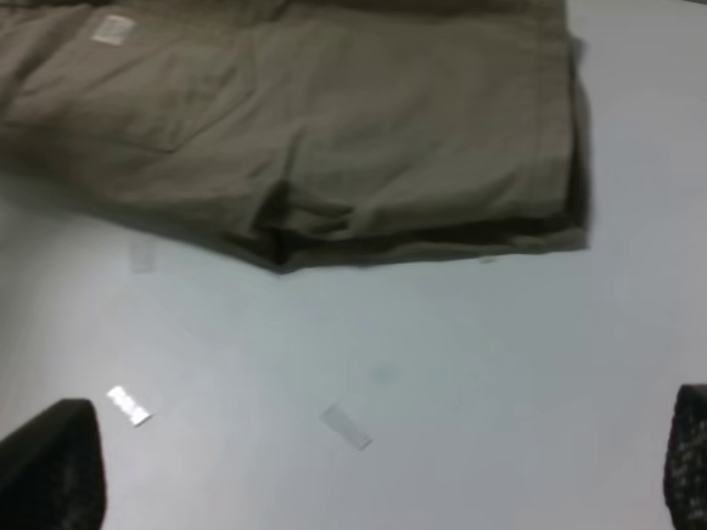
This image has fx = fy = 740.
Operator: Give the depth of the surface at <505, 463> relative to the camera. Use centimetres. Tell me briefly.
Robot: Looking through the camera, the surface at <505, 463> is about 38.7 centimetres away.
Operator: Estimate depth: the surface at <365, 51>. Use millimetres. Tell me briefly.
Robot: The distance from the camera to the surface at <365, 51> is 585 millimetres.
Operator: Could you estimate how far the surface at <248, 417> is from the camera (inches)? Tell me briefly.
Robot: The surface at <248, 417> has a depth from the camera of 16.3 inches.
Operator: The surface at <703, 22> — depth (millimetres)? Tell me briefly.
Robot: The camera is separated from the surface at <703, 22> by 597 millimetres.
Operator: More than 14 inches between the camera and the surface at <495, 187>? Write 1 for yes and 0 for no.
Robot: 1
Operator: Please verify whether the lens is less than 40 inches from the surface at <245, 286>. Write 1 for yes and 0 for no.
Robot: 1
